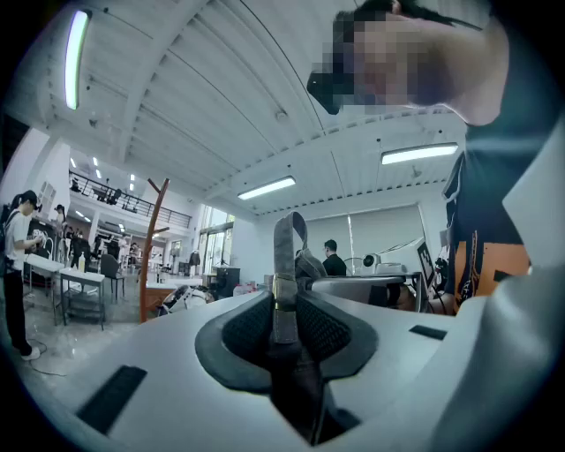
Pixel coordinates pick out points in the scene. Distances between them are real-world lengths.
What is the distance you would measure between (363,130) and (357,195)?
1.971 metres

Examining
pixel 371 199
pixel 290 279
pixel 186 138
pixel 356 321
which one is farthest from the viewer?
pixel 371 199

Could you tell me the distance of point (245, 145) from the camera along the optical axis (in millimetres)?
1743

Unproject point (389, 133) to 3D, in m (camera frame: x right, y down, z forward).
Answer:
(1.435, -1.234, 1.302)

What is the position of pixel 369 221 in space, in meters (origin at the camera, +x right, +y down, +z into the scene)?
(2.162, -0.096, 3.015)

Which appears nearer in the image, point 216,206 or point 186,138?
point 186,138

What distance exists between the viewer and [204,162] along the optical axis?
79.77 inches

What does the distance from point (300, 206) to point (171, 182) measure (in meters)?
3.264

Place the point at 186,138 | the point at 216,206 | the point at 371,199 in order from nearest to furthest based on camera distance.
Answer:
the point at 186,138 → the point at 371,199 → the point at 216,206

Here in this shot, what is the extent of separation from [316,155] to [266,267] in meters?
3.335

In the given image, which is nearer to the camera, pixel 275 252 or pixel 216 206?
pixel 275 252

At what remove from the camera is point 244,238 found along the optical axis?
14.750 ft

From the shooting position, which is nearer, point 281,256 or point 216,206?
point 281,256

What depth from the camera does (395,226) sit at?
2.698m

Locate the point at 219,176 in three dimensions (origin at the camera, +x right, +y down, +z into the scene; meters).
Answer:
(-1.280, -0.980, 2.433)

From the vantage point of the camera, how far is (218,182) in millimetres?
2533

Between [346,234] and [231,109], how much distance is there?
134.28 inches

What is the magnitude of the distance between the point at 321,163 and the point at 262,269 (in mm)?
3357

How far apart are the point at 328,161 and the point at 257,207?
2506 mm

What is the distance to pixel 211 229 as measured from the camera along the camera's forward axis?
4.838m

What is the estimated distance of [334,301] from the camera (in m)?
0.081

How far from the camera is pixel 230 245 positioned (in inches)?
180.72

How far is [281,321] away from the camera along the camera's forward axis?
0.095 meters
